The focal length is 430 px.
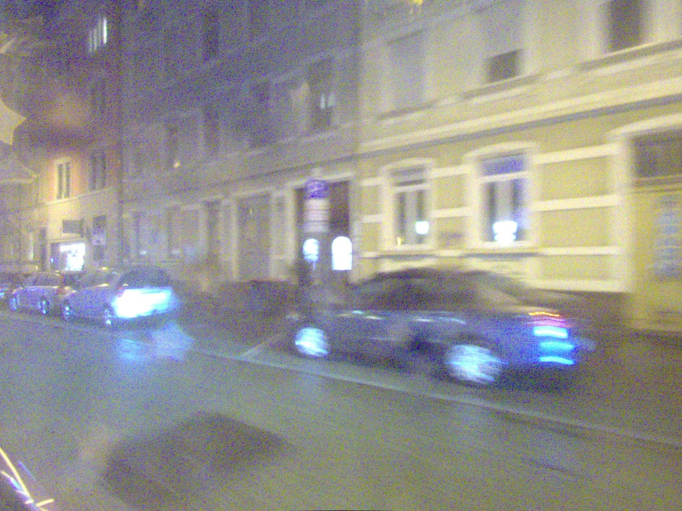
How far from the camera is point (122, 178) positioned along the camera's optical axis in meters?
19.8

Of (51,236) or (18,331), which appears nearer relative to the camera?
(18,331)

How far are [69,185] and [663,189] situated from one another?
88.6 feet

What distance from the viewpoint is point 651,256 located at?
7.89m

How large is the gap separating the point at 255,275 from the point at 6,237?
25.7m

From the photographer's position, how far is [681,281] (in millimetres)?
7605

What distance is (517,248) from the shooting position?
9330 mm

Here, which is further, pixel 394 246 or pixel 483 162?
pixel 394 246

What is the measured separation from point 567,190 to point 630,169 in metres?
1.10

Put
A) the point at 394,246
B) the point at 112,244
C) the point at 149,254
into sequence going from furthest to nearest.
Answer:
the point at 112,244 > the point at 149,254 > the point at 394,246

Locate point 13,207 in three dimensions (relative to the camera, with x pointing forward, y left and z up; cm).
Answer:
(2952, 2250, 323)

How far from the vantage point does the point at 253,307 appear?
14197 mm

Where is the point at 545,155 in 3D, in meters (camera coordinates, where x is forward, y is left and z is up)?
(8.75, -4.25, 2.02)

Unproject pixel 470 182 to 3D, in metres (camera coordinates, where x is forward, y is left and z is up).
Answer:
(9.75, -2.99, 1.64)

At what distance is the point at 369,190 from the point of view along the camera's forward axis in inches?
450

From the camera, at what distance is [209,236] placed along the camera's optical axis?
53.4 ft

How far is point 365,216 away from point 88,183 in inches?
676

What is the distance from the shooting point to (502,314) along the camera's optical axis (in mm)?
5018

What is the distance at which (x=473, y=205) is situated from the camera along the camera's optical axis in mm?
9723

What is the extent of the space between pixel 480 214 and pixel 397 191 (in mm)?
2333

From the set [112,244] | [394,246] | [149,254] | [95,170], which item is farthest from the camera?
[95,170]

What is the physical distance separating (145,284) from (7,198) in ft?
87.6

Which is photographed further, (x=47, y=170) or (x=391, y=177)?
(x=47, y=170)
